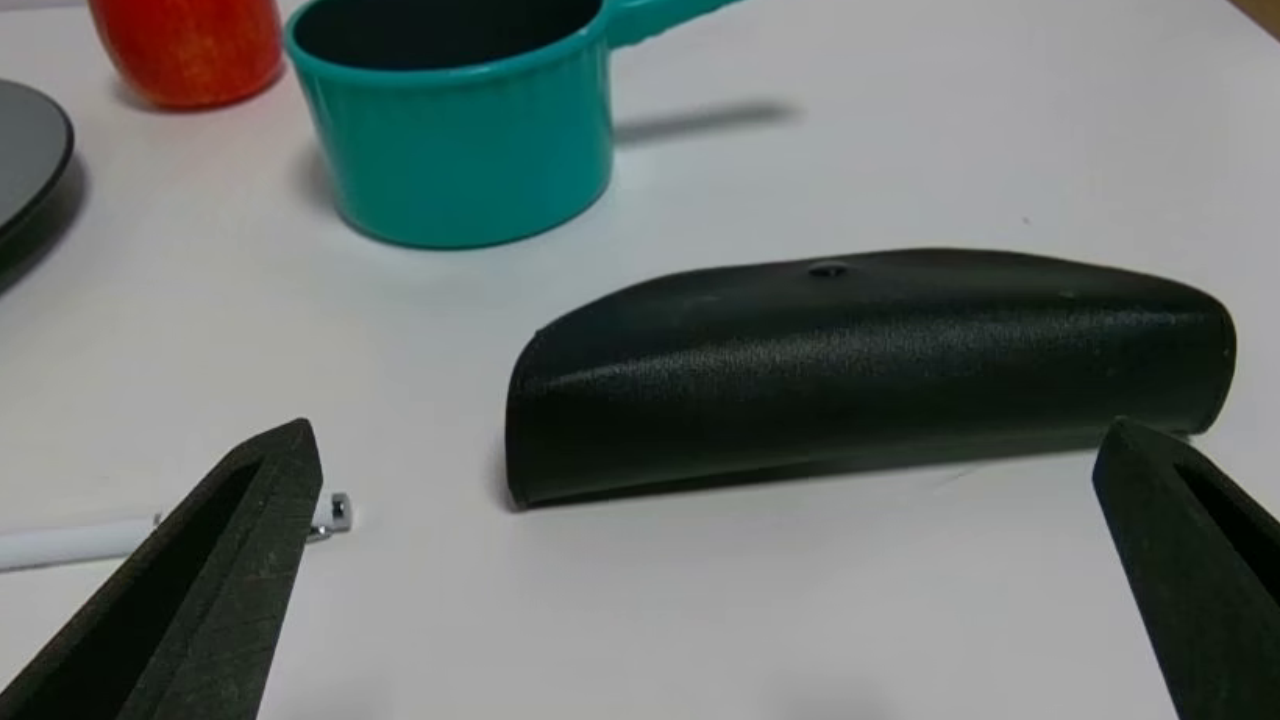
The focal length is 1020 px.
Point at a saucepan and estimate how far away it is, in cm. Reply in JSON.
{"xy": [480, 92], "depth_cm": 31.1}
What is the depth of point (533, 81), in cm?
31.5
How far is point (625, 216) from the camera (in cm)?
36.0
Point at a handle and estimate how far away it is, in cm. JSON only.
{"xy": [647, 2], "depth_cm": 34.5}
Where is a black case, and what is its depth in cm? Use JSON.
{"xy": [737, 369], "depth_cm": 23.7}
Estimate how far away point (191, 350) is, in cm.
31.6
